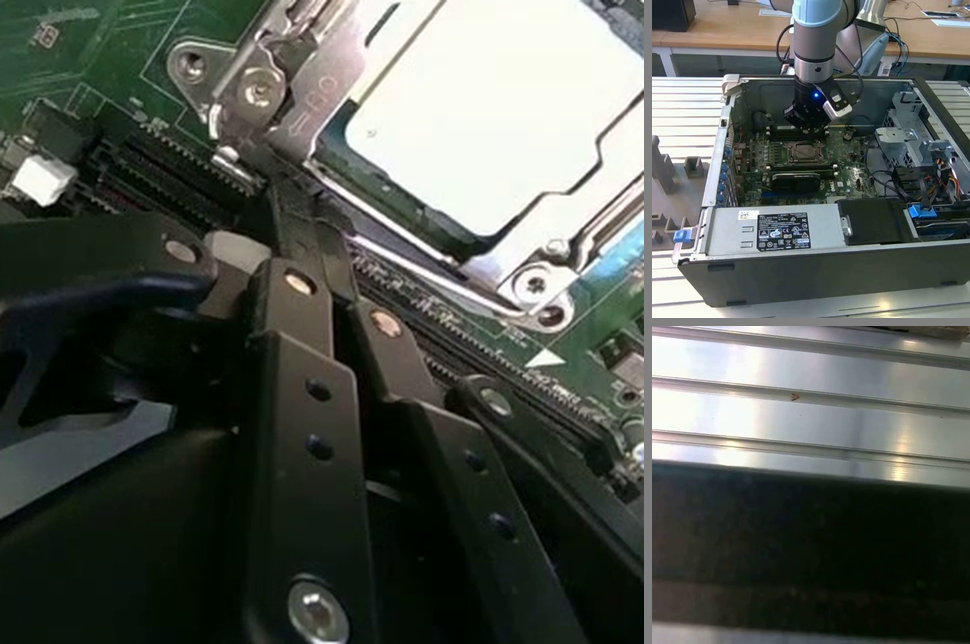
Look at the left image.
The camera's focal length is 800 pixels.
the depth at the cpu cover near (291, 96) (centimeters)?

~14 centimetres

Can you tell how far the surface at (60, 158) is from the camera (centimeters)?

~14 centimetres

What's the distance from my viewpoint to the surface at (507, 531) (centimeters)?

~9 centimetres

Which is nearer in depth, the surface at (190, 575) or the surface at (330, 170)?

the surface at (190, 575)

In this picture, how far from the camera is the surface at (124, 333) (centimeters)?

~10 centimetres

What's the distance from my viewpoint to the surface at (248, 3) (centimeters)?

~14 centimetres

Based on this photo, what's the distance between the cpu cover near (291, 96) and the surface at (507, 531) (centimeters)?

~9 centimetres

